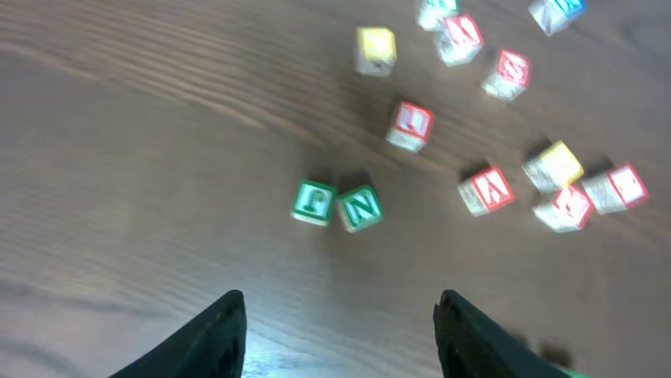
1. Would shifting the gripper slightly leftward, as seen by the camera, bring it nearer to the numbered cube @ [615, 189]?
No.
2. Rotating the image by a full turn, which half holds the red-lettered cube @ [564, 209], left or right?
Right.
